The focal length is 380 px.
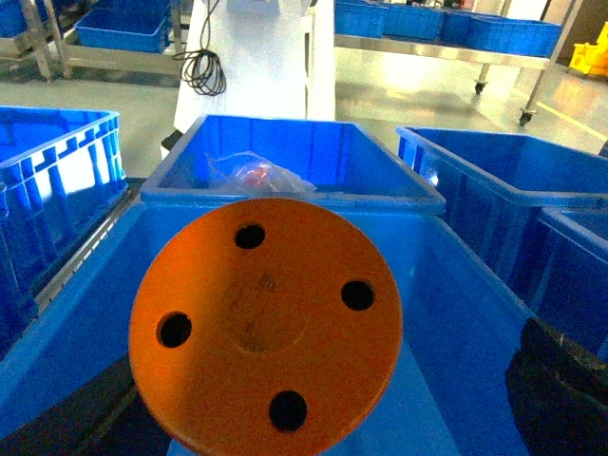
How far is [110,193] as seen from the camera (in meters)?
0.772

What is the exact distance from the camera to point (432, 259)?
41.0 cm

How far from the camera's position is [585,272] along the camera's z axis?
0.410m

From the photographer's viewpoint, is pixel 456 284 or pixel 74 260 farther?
pixel 74 260

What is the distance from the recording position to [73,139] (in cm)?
60.9

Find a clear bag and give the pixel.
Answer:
[252,176]

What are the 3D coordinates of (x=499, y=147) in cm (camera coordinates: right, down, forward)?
(45.9, -21.7, 92.9)

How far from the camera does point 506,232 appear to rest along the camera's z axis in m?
0.514

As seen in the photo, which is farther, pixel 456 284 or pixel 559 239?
pixel 559 239

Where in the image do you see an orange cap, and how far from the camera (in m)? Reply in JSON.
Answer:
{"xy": [266, 328], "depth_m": 0.065}

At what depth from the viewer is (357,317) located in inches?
2.58

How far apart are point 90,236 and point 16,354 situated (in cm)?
52.1

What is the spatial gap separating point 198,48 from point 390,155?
29.67 inches

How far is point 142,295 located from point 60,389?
0.701 feet

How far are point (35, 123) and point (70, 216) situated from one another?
1.095ft

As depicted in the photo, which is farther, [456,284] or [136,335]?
[456,284]

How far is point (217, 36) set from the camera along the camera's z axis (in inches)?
41.80

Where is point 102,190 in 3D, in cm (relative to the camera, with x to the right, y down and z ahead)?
(-40.4, -8.8, 73.0)

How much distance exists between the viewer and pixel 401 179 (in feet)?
1.838
